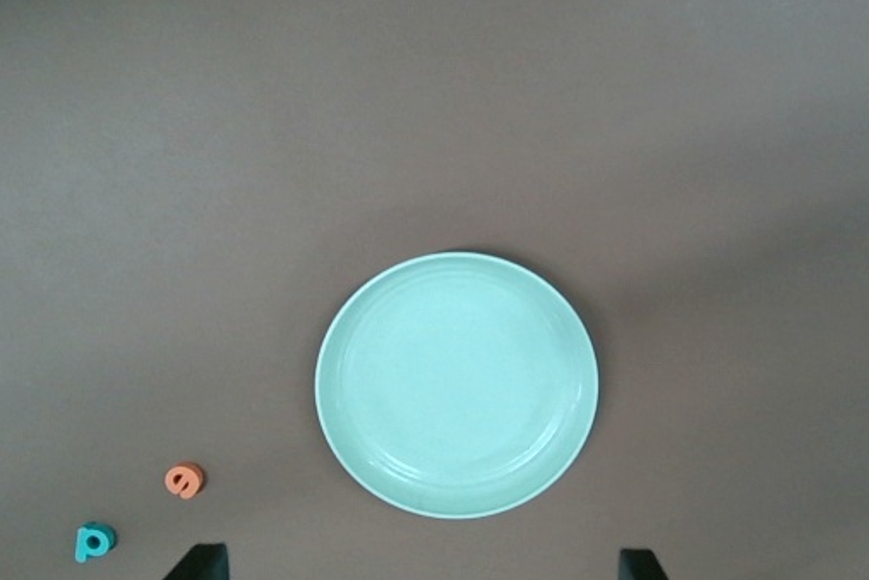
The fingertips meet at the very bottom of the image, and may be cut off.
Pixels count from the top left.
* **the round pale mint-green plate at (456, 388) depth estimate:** 0.487 metres
